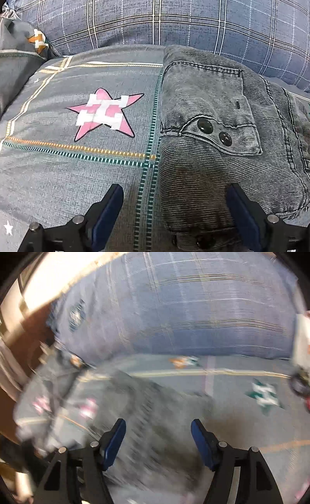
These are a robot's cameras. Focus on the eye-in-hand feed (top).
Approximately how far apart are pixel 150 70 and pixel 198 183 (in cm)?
22.8

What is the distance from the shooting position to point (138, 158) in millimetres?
162

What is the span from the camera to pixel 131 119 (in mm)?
197

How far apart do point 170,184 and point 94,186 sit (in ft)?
0.262

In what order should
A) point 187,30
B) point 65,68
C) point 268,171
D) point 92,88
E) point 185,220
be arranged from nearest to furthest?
point 185,220 → point 268,171 → point 92,88 → point 65,68 → point 187,30

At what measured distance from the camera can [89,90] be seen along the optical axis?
236mm

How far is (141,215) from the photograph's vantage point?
127 millimetres

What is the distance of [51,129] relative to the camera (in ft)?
0.604

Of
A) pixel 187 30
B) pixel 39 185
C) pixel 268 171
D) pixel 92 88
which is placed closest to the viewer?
pixel 268 171

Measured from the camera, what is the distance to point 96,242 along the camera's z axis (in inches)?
2.42

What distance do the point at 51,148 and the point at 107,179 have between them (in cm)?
8.2

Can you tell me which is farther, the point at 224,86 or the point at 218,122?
the point at 224,86

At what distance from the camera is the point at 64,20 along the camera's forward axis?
1.027ft

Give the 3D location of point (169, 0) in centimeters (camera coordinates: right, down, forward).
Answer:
(2.4, -29.5, 30.5)

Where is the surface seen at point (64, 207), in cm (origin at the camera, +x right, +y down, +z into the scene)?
(-8.8, 7.4, 12.6)

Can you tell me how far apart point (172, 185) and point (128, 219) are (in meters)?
0.057

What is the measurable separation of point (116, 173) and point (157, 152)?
0.046 m

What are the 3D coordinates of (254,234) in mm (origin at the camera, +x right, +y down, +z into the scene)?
(48, 52, 57)

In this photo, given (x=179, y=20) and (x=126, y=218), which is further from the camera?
(x=179, y=20)

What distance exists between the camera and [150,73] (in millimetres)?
273

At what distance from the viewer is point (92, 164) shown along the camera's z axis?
0.513ft

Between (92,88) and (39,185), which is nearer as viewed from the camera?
(39,185)

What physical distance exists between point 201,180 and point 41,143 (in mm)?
186
